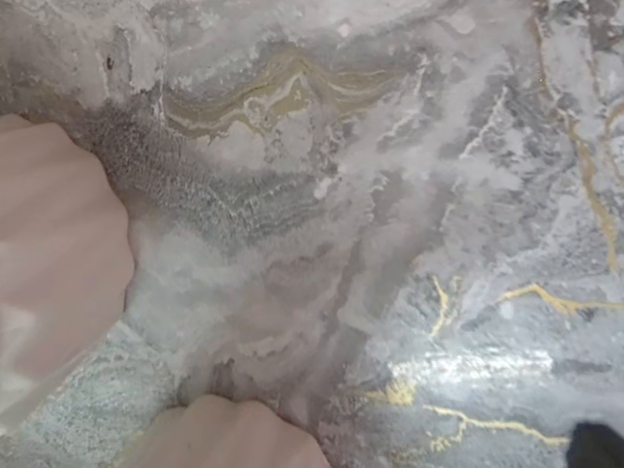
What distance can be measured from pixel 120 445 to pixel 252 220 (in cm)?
10.9

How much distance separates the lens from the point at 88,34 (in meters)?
0.215

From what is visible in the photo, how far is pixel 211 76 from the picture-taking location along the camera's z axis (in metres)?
0.208

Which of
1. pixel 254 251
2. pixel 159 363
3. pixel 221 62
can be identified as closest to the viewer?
pixel 221 62

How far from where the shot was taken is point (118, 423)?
26.8cm

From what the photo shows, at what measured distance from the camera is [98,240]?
21.7cm

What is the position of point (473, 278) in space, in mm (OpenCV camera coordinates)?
(47, 10, 209)

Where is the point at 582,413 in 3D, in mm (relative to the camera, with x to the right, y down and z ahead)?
(77, 46, 214)

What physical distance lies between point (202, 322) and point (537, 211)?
11.8 centimetres

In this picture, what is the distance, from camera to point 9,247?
0.181 meters

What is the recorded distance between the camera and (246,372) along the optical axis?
0.243 meters

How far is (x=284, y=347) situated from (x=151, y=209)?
6.4 centimetres

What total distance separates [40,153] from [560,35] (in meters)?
0.162

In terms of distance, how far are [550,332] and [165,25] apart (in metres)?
0.147

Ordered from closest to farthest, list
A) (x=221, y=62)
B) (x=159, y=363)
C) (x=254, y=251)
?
(x=221, y=62), (x=254, y=251), (x=159, y=363)

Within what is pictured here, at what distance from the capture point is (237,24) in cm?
20.0

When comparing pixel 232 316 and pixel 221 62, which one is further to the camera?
pixel 232 316

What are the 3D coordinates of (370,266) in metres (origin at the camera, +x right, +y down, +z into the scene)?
(0.017, 0.008, 0.217)

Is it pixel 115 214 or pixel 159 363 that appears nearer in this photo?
pixel 115 214

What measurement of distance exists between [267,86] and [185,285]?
7.6cm

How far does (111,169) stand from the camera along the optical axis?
0.757 ft

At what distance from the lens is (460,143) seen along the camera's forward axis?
0.195 meters

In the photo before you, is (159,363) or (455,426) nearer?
(455,426)
